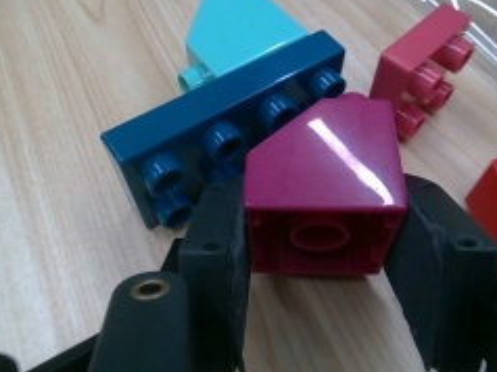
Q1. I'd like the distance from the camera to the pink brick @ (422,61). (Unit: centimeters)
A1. 11.6

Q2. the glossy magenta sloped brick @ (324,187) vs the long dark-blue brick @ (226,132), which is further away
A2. long dark-blue brick

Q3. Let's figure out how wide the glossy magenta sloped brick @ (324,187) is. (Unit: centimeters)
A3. 2.8

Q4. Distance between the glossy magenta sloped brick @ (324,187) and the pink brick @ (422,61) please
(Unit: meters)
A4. 0.057

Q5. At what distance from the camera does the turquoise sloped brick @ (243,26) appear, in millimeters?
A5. 120

